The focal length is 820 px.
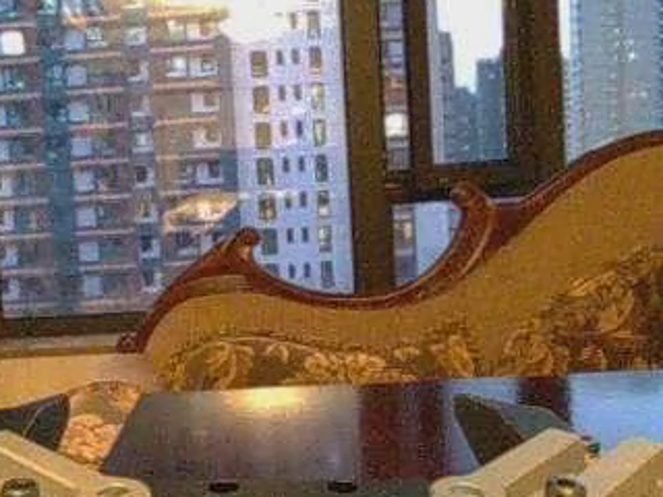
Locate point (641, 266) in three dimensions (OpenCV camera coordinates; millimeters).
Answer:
(616, 33, 1745)

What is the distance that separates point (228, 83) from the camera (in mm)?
2480

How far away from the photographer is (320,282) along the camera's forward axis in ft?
8.508

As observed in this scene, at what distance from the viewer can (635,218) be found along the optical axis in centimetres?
190.9

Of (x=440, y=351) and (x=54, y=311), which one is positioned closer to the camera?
(x=440, y=351)

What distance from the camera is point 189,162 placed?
249.3 centimetres

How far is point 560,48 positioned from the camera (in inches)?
101.60

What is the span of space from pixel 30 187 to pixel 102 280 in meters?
0.365

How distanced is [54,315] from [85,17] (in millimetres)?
923

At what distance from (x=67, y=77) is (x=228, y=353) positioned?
1.201 metres

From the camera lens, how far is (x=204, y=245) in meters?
2.518

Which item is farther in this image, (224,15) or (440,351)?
(224,15)

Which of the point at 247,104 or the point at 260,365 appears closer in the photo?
the point at 260,365

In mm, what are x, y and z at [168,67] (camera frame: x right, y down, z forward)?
(-495, -553, 2446)

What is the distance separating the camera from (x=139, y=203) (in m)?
2.486

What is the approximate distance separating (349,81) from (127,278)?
91.4cm

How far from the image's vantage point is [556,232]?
6.313 feet

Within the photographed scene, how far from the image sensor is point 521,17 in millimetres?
2542

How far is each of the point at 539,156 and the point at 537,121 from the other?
4.22 inches

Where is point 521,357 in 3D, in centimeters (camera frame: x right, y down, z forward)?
(37.5, 21.7, 172.3)

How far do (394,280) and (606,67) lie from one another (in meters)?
0.917
